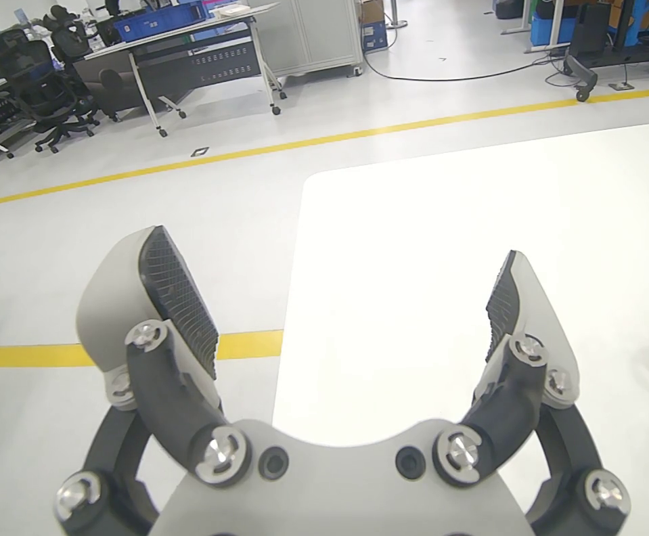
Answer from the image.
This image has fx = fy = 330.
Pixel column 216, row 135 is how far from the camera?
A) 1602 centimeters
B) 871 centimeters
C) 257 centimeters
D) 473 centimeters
C
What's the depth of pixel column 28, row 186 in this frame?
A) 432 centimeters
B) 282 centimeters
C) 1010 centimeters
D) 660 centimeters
B
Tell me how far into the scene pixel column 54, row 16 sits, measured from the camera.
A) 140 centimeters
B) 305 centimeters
B
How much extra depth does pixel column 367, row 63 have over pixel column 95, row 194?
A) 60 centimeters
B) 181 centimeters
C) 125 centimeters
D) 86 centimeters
A
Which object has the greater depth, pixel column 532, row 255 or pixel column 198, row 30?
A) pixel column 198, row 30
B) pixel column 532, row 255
A
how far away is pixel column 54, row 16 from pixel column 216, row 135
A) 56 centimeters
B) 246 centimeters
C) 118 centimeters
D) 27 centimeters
B
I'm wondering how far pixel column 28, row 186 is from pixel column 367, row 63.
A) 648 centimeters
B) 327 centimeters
B
